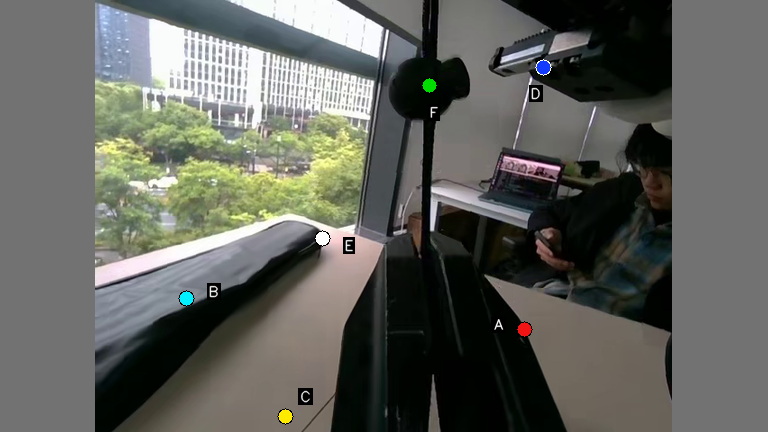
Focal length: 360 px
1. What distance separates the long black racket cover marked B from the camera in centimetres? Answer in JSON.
{"value_cm": 35.3}
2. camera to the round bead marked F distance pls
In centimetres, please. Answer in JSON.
{"value_cm": 8.5}
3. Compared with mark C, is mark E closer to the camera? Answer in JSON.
{"value": false}
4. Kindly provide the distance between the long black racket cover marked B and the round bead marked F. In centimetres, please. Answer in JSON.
{"value_cm": 35.5}
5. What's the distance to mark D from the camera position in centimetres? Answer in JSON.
{"value_cm": 13.2}
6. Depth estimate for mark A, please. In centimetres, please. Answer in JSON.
{"value_cm": 6.6}
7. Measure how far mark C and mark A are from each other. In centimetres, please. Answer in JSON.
{"value_cm": 29.8}
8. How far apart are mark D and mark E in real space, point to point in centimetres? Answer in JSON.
{"value_cm": 55.3}
